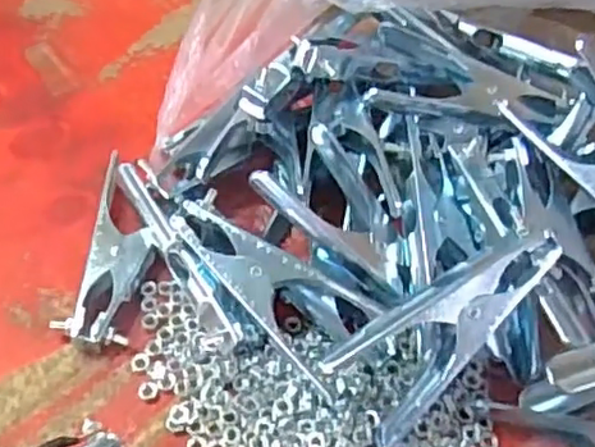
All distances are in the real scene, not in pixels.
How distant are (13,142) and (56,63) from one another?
0.086m

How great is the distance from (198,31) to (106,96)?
12.5 centimetres

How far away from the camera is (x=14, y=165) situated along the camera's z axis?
0.507 metres

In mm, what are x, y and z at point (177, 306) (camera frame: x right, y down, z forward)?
(-73, 49, 446)

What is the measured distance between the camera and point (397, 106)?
1.588ft

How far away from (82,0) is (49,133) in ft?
0.500

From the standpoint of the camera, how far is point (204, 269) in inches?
16.78

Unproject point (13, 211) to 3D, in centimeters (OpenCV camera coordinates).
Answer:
(-18.9, -0.8, 48.5)

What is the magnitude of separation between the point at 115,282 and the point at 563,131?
28.9 cm

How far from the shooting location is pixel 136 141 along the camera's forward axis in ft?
1.713

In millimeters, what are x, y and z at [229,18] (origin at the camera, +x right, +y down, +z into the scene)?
(-45, -134, 476)

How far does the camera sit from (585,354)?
38.1 centimetres

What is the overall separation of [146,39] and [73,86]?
7.2 centimetres

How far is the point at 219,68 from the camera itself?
0.494m

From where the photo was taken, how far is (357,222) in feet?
1.463

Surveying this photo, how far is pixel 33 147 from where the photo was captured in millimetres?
516

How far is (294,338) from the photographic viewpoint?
0.434 meters
